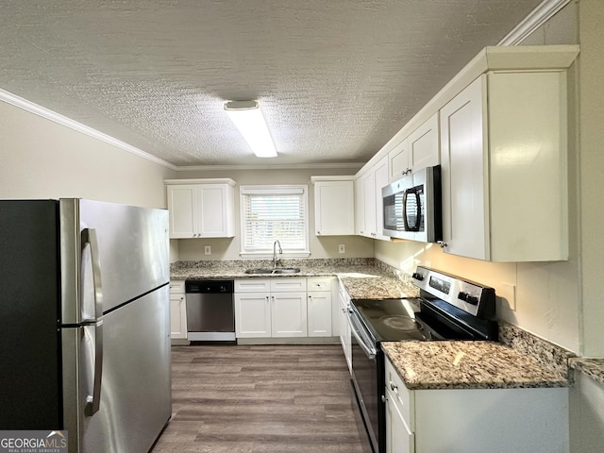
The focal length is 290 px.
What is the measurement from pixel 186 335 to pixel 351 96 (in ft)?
10.9

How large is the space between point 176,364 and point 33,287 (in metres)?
2.29

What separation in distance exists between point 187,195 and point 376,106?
2.81m

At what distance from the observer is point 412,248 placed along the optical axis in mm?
2830

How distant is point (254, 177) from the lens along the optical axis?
4.27 metres

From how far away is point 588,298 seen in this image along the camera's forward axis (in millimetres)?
1096

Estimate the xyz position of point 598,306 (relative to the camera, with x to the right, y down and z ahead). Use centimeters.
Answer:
(111, 30, 109)

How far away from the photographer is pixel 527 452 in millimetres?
1182

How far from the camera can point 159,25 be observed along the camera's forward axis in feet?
4.17

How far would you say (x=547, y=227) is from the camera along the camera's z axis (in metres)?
1.15

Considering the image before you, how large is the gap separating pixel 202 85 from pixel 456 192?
157 centimetres

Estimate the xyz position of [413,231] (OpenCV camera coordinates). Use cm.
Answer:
(65, 3, 169)

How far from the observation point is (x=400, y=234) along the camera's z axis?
1963 millimetres

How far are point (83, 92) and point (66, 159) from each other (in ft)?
2.49

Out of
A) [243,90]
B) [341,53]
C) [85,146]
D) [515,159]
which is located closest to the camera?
[515,159]

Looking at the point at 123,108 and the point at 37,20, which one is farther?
the point at 123,108

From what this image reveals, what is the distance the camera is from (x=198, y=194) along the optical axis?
399 centimetres

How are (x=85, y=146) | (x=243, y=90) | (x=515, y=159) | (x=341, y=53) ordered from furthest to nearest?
(x=85, y=146)
(x=243, y=90)
(x=341, y=53)
(x=515, y=159)

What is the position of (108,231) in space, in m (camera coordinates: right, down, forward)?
(-1.01, 0.03, 1.53)

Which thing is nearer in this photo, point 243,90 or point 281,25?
point 281,25

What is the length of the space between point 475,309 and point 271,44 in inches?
67.4

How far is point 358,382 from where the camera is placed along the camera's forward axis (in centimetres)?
218

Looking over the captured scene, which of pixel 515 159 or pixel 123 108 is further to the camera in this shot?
pixel 123 108
